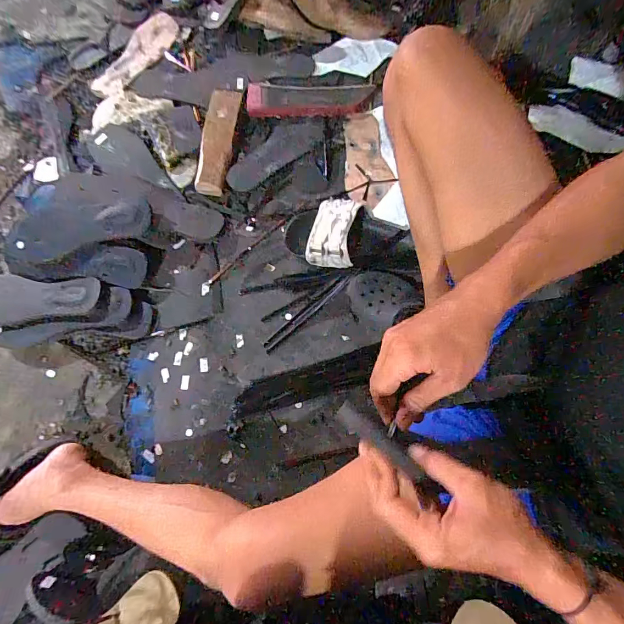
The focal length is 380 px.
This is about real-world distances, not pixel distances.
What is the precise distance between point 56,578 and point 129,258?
19.31 inches

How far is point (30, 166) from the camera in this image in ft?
2.65

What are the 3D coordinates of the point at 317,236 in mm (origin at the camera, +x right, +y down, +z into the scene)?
(13, -123, 653)

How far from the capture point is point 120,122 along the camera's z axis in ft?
2.64

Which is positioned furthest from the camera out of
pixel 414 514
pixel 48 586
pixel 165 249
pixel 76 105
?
pixel 76 105

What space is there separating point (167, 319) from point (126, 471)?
25.6cm

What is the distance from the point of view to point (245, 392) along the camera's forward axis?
62.9 cm

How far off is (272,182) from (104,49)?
0.47m

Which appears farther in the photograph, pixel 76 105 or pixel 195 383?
pixel 76 105

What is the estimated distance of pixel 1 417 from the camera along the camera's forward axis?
67.3 cm

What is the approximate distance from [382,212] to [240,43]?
50.9 centimetres

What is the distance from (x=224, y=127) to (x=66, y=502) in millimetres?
669

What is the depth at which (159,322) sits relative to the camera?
26.82 inches

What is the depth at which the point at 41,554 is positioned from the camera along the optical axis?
0.54m

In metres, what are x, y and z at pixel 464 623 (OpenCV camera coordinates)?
(0.159, 0.323, 0.355)

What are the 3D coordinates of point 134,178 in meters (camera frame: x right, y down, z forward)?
(-0.314, -0.235, 0.735)

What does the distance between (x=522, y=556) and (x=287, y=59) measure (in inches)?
38.33

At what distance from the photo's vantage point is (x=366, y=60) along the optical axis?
0.81m

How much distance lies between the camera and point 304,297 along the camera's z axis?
66.5 centimetres

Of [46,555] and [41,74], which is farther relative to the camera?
[41,74]

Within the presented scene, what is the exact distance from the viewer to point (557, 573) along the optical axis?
0.756ft

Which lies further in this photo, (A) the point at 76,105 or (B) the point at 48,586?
(A) the point at 76,105

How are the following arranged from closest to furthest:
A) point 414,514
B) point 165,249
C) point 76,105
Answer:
point 414,514 → point 165,249 → point 76,105
